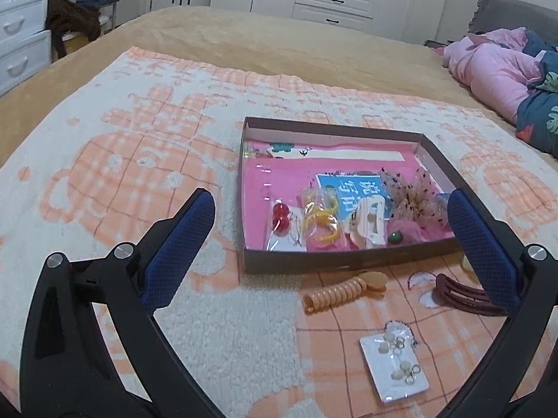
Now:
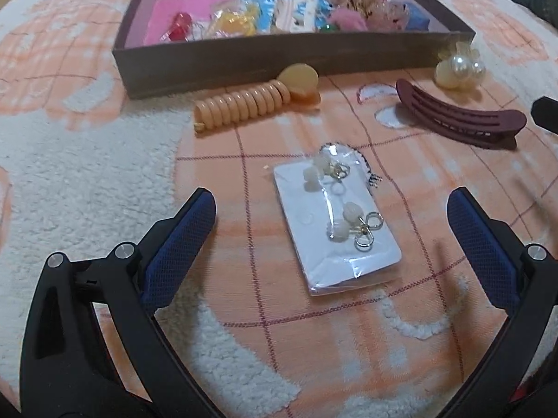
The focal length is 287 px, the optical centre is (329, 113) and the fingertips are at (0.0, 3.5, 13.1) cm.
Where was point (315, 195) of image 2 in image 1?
[384, 355]
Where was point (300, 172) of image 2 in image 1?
[376, 342]
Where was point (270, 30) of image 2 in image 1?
[351, 231]
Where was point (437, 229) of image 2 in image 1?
[449, 370]
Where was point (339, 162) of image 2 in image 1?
[398, 336]
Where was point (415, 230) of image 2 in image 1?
[437, 372]
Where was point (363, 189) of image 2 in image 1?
[411, 351]
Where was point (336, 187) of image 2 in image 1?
[396, 350]
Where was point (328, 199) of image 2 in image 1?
[393, 359]
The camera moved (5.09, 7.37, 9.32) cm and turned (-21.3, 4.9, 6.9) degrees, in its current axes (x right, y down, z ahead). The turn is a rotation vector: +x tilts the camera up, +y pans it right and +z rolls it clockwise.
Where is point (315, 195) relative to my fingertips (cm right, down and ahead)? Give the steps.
Same point in image 1: (384, 355)
Lens distortion: too large to triangulate
Estimated depth ~ 12.1 cm
Right of the camera = (x - centre x) * depth / focal length = (315 - 329) * 12.1 / 287 = -0.6 cm
Down from the camera = (y - centre y) * depth / focal length = (195 - 113) * 12.1 / 287 = 3.5 cm
From the fingertips = (right, down, depth) - fingertips = (-0.6, 3.5, 12.1) - (0.0, 3.5, 13.1) = (-0.6, 0.0, -1.0) cm
Between the fingers? yes
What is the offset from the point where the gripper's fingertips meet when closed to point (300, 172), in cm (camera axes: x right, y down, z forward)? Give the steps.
Same point in image 1: (376, 342)
Lens distortion: too large to triangulate
Estimated depth ~ 13.1 cm
Right of the camera = (x - centre x) * depth / focal length = (300 - 329) * 13.1 / 287 = -1.3 cm
Down from the camera = (y - centre y) * depth / focal length = (172 - 113) * 13.1 / 287 = 2.7 cm
From the fingertips = (right, down, depth) - fingertips = (-1.3, 2.7, 13.1) - (0.0, 3.5, 13.1) = (-1.3, -0.8, 0.0) cm
Between the fingers? yes
